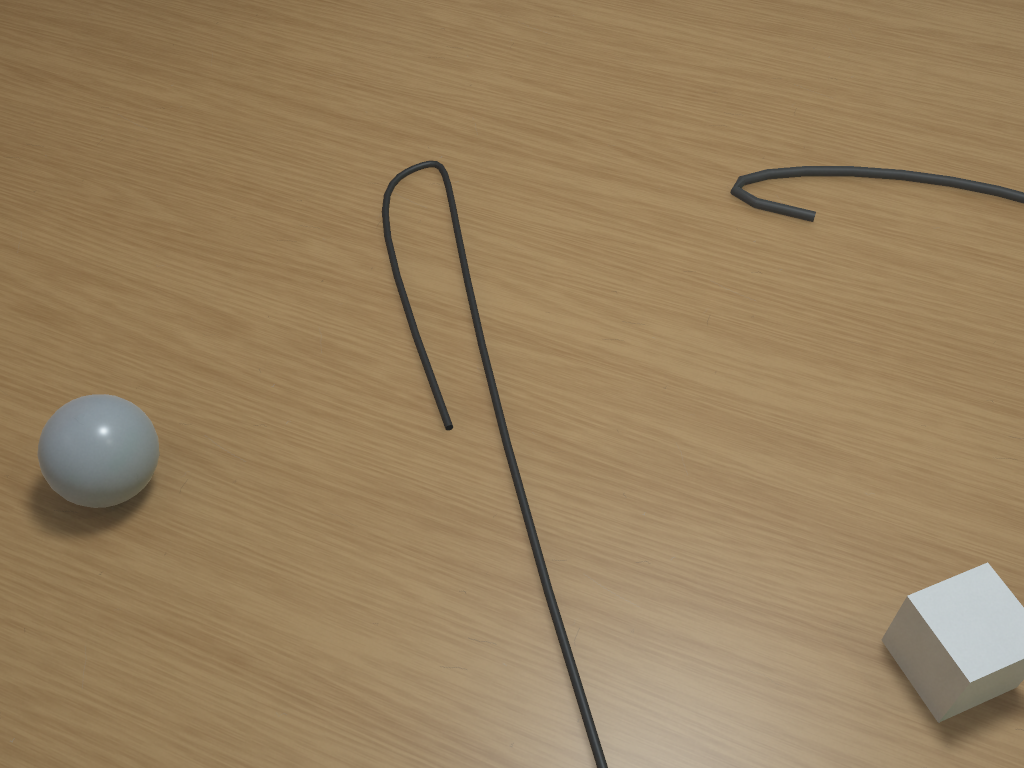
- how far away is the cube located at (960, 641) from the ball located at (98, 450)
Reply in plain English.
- Taking depth into account, the ball located at (98, 450) and the cube located at (960, 641) are 11.7 in apart.
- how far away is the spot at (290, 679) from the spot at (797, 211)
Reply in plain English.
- Taking depth into account, the spot at (797, 211) and the spot at (290, 679) are 12.3 in apart.
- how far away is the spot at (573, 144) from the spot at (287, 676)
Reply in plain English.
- Taking depth into account, the spot at (287, 676) and the spot at (573, 144) are 12.1 in apart.
